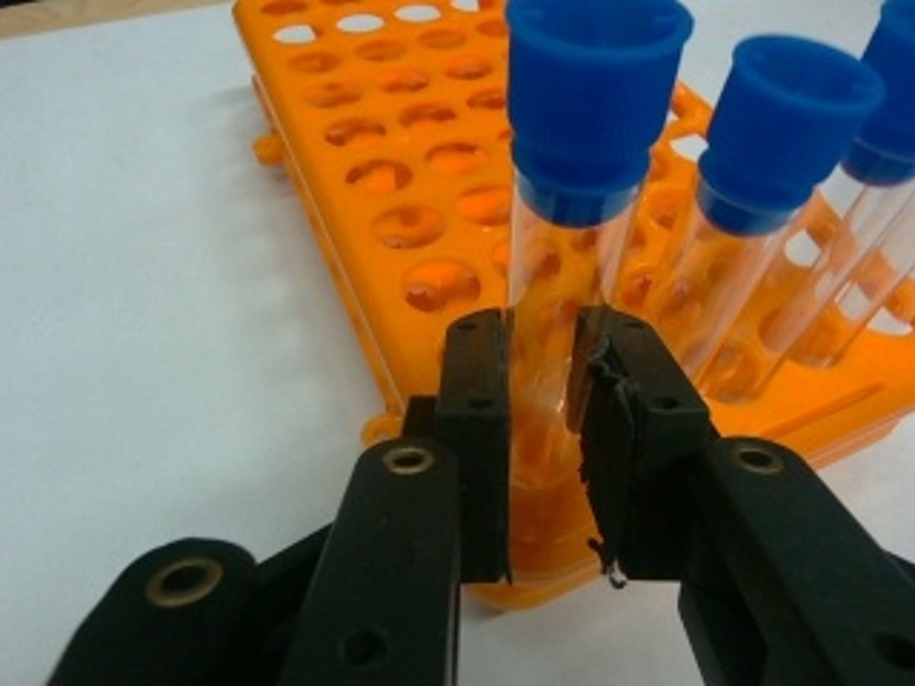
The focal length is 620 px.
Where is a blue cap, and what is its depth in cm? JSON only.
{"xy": [593, 64], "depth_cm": 5.1}
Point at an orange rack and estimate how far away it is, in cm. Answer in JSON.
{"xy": [381, 70], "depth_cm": 20.3}
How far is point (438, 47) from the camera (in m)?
0.220
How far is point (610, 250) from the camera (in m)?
0.068
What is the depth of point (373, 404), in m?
0.181
